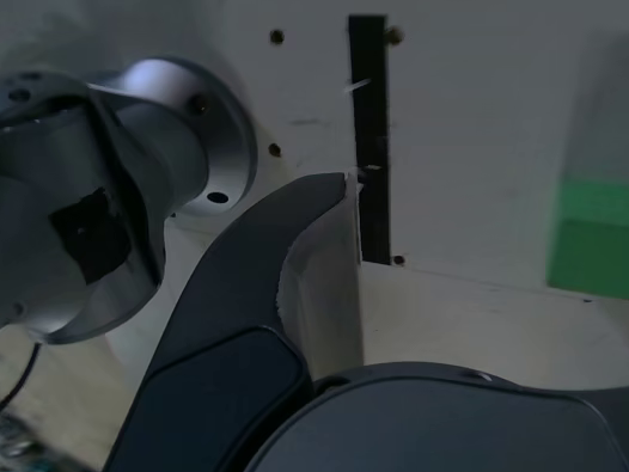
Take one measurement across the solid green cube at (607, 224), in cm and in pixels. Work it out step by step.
Real size ≈ 5.5 cm
Opposite edges: (598, 294), (613, 184)
Apparent size = √((613 - 598)² + (294 - 184)²) = 111 px
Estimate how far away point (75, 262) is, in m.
0.211
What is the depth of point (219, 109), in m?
0.272
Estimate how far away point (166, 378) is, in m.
0.069
